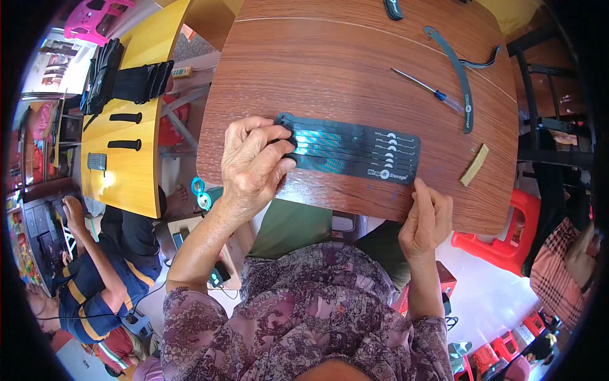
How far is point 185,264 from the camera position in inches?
9.62

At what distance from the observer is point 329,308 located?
22.6 cm

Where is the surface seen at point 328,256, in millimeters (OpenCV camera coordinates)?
(35, 123, 336)

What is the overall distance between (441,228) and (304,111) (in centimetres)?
23.8

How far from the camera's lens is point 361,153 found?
9.66 inches

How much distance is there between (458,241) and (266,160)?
0.986 meters

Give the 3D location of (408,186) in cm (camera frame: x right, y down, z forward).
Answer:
(13.9, -0.2, 24.7)

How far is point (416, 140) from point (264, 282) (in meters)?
0.346

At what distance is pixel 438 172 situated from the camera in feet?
0.799

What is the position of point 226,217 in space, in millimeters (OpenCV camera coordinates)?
(-100, 35, 224)

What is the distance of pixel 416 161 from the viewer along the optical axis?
0.238 meters

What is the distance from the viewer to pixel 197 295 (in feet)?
0.738

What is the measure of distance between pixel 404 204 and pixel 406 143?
3.33 inches

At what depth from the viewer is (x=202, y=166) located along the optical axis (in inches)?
10.73

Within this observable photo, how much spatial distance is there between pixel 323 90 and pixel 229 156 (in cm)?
15.3

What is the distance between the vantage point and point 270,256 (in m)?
0.366

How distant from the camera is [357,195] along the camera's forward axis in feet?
0.856

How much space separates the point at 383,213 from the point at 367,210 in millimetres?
24
